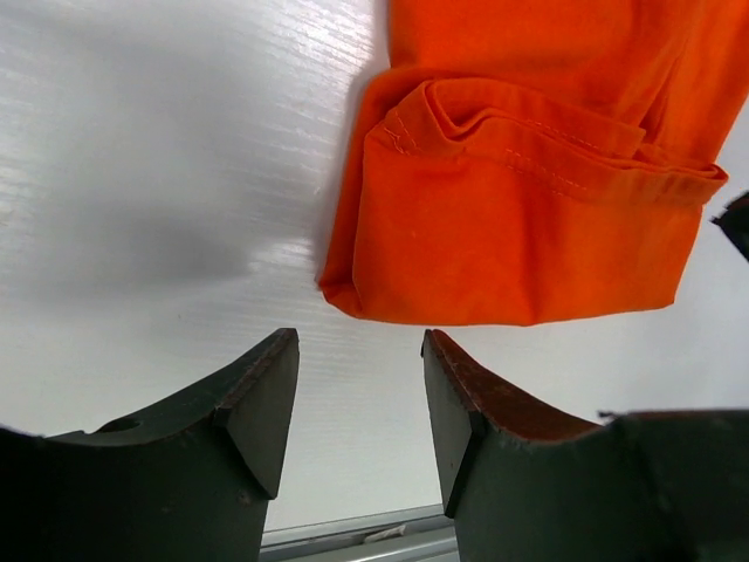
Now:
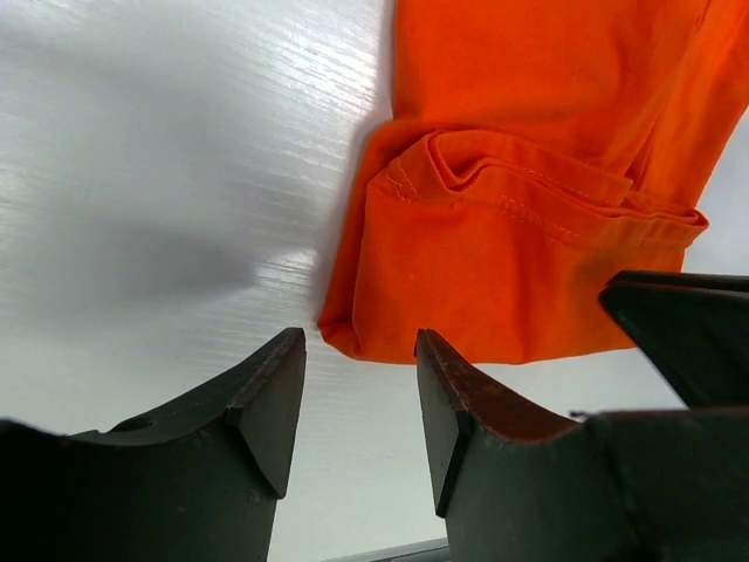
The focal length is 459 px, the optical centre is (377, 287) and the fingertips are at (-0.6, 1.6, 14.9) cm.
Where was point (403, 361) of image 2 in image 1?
[406, 321]
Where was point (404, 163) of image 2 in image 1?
[401, 112]
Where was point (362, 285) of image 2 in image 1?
[362, 243]
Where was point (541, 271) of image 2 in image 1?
[549, 228]
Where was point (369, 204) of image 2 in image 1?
[367, 158]
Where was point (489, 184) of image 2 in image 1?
[493, 137]
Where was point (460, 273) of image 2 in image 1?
[464, 230]
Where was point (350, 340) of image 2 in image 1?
[352, 299]
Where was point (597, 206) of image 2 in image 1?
[607, 158]
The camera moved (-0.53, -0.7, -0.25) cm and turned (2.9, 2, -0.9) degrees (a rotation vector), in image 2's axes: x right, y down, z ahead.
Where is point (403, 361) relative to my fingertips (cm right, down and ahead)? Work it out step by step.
In image 1: (406, 321)
Lens distortion: small
Without the rotation = (406, 321) rotated by (-2.9, -2, 0.9) degrees = (389, 345)
Disparity in y = 345 - 361 = -16 px
Pixels from centre = 345 - 287 = 58 px
Depth = (focal length * move down - pixels from centre * move ahead) / disparity = (459 * (-0.7) - 58 * (-0.25)) / (-16) = (-321.3 - (-14.5)) / (-16) = -306.8 / (-16) = 19.2 cm
Right of the camera = (x - centre x) * depth / focal length = (403 - 377) * 19.2 / 459 = 1.1 cm
Down from the camera = (y - centre y) * depth / focal length = (361 - 287) * 19.2 / 459 = 3.1 cm
Offset = (right, down, depth) - fingertips = (1.1, 3.1, 19.2) - (-0.6, 1.6, 14.9) = (1.7, 1.5, 4.3) cm
Would the fingertips close on that exact spot? no
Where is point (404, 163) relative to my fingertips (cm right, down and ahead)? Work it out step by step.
In image 1: (401, 112)
Lens distortion: small
Without the rotation = (401, 112) rotated by (-2.9, -2, 0.9) degrees = (387, 139)
Disparity in y = 139 - 163 = -24 px
Pixels from centre = 139 - 287 = -148 px
Depth = (focal length * move down - pixels from centre * move ahead) / disparity = (459 * (-0.7) - (-148) * (-0.25)) / (-24) = (-321.3 - 37) / (-24) = -358.3 / (-24) = 14.9 cm
Right of the camera = (x - centre x) * depth / focal length = (404 - 377) * 14.9 / 459 = 0.9 cm
Down from the camera = (y - centre y) * depth / focal length = (163 - 287) * 14.9 / 459 = -4.0 cm
Offset = (right, down, depth) - fingertips = (0.9, -4.0, 14.9) - (-0.6, 1.6, 14.9) = (1.5, -5.6, 0.0) cm
Would the fingertips close on that exact spot? no
